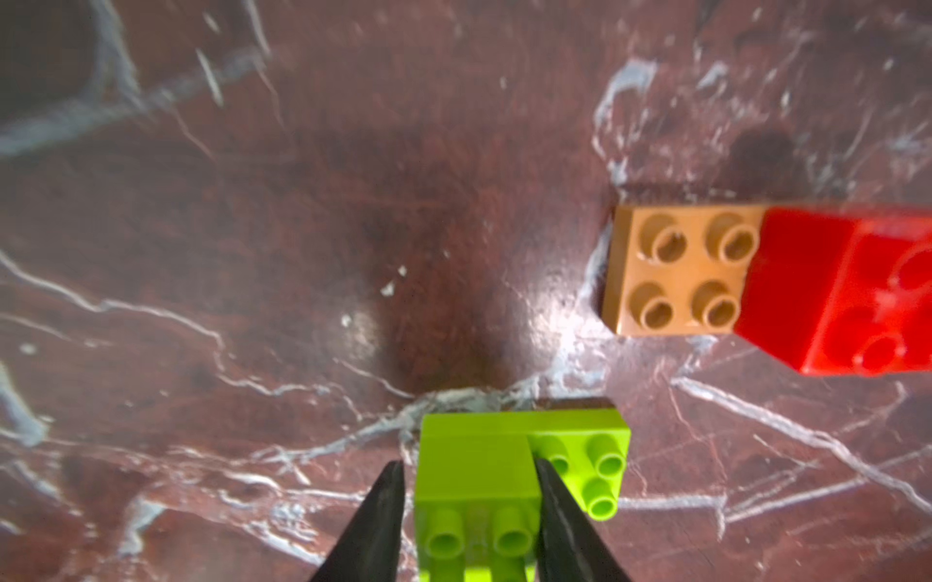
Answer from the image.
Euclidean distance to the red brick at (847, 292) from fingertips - 9.6 cm.
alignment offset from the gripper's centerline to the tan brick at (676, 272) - Right 5.3 cm, up 5.5 cm.
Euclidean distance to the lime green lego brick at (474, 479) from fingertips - 1.3 cm.
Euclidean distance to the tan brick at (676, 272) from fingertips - 7.7 cm.
